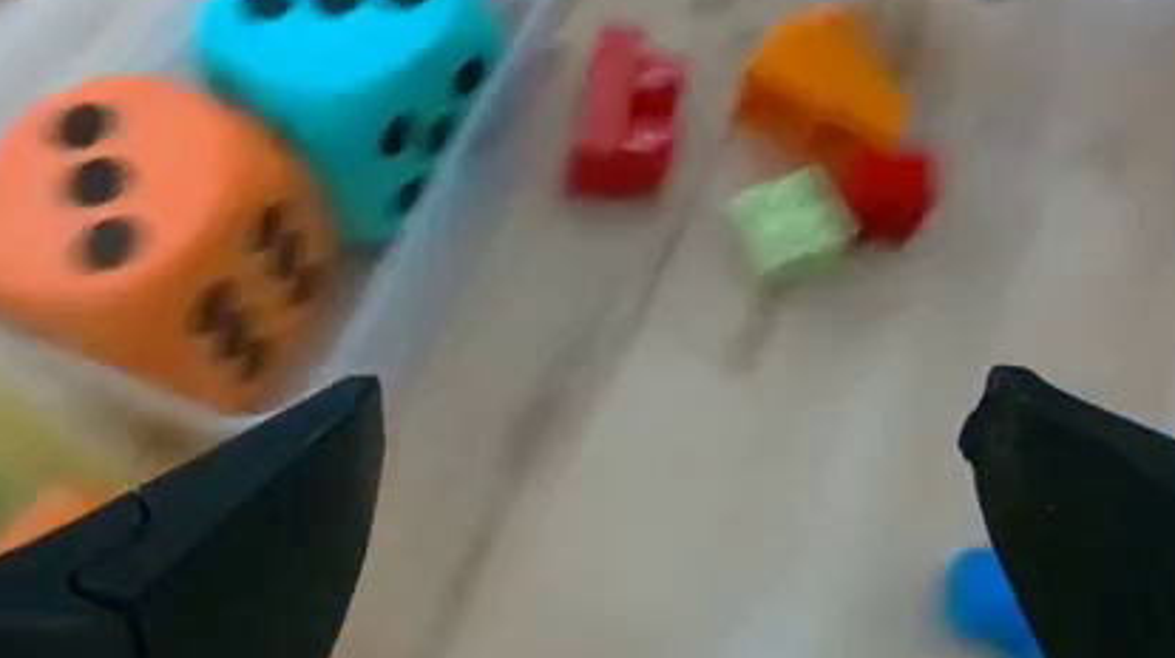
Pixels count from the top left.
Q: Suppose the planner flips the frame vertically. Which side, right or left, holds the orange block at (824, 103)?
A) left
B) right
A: B
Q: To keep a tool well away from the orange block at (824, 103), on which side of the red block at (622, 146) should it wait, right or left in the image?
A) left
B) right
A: A
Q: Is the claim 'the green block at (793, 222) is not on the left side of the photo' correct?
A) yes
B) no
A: A
